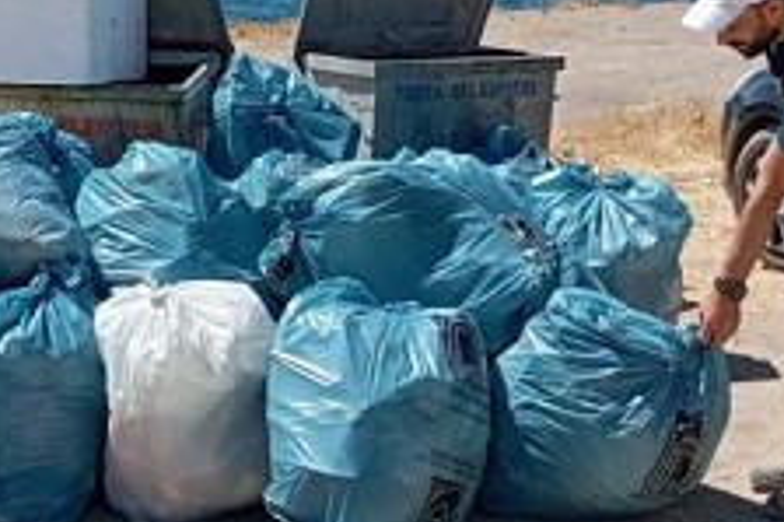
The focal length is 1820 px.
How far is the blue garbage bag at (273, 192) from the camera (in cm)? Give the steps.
Endpoints: (320, 159), (265, 227)
Actual size ~ 29.1 cm
Size in the image = sqrt((320 - 265)**2 + (227 - 159)**2) = 87 px
Depth = focal length * actual size / size in the image = 1820 * 29.1 / 87 = 608.8 cm
